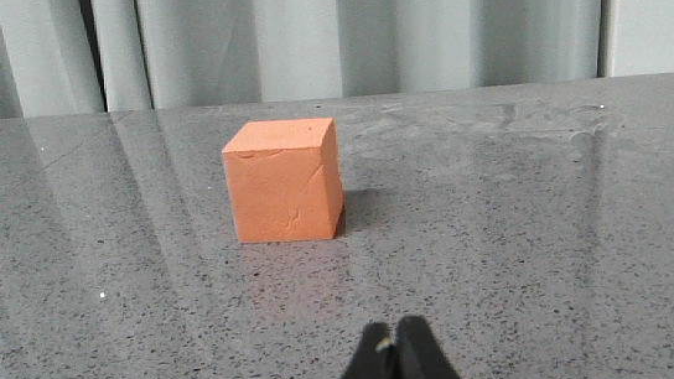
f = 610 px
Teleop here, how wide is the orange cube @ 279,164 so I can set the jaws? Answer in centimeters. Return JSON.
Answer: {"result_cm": 7.1}
